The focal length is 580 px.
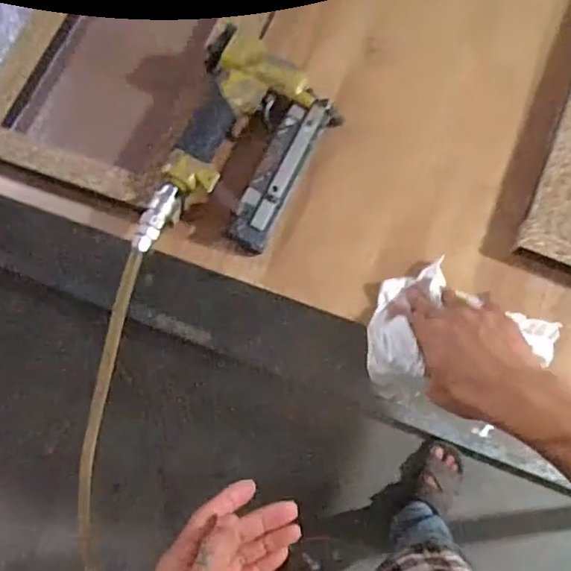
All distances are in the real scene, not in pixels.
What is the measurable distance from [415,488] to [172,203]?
0.952m

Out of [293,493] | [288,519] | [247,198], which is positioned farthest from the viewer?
[293,493]

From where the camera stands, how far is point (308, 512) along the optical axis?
1.265 meters

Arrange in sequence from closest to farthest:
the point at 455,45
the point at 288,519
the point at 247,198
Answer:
the point at 288,519 < the point at 247,198 < the point at 455,45

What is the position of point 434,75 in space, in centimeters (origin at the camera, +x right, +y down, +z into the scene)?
(16.6, -23.3, 64.6)

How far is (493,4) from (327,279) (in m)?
0.394

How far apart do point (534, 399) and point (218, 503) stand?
0.757 ft

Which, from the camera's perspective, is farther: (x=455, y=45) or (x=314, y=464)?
(x=314, y=464)

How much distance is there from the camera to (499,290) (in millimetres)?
551

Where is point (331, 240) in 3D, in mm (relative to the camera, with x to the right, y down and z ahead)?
(45, -44, 570)

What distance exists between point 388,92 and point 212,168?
23.0 centimetres

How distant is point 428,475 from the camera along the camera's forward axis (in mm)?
1237

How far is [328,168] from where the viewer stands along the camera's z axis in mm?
592

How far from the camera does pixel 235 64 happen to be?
1.848 feet

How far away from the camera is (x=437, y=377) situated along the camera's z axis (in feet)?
1.456

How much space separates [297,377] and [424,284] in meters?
0.831

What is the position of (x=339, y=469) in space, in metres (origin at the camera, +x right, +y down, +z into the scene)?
(0.120, 0.408, 1.292)

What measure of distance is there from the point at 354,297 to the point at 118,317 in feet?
0.713

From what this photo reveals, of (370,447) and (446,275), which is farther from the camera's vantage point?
(370,447)

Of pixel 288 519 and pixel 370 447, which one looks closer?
pixel 288 519

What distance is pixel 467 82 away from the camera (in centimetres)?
64.1

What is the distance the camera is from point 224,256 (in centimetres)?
55.9

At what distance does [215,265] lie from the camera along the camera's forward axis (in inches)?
21.83
